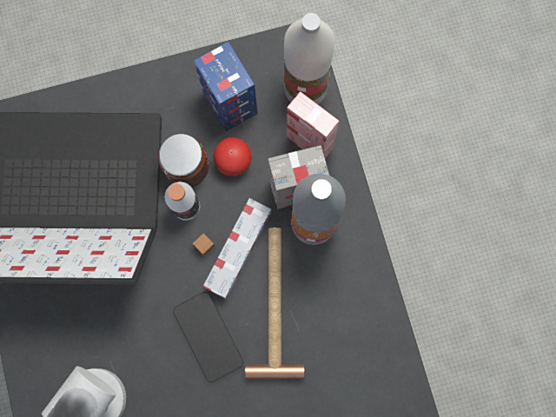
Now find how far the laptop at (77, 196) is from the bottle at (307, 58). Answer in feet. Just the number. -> 1.8
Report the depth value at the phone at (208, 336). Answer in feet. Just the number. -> 4.7
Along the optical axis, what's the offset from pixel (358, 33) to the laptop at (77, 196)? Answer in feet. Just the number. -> -2.8
